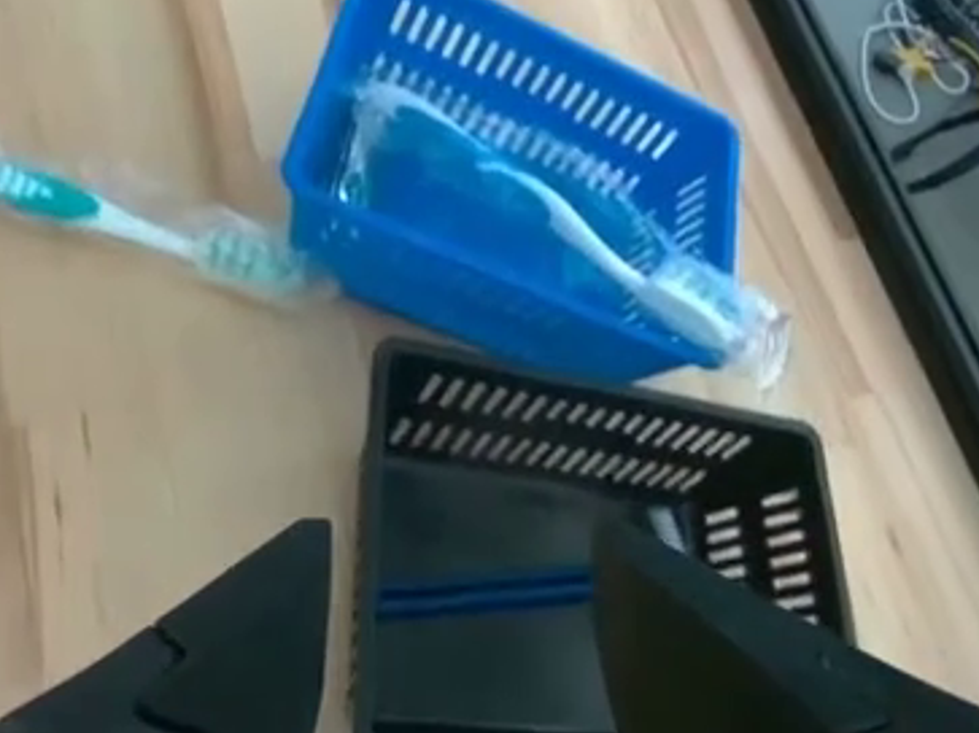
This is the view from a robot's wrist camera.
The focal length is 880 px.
Q1. Is a left pan the correct fix for the wrapped toothbrush at pixel (4,184) being off-centre?
A1. yes

Q2. Would someone who claims the wrapped toothbrush at pixel (4,184) lies left of the image centre be mistaken?
A2. no

